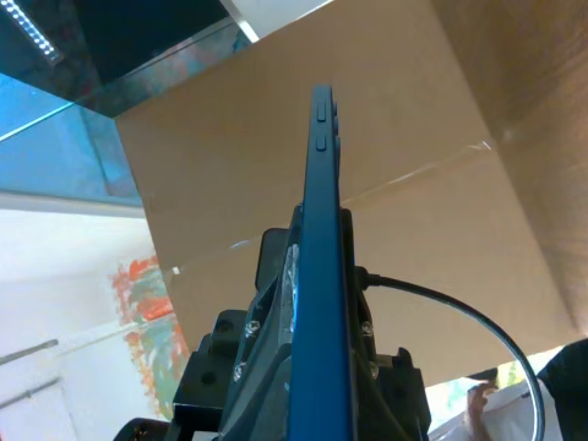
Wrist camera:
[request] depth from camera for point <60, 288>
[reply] 3.11 metres.
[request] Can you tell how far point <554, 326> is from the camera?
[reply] 0.70 metres.
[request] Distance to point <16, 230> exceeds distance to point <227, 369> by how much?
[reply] 2.06 metres.
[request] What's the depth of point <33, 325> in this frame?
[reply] 3.04 metres.
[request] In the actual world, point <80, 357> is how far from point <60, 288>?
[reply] 0.55 metres.
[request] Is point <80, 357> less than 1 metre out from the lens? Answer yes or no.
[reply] No.
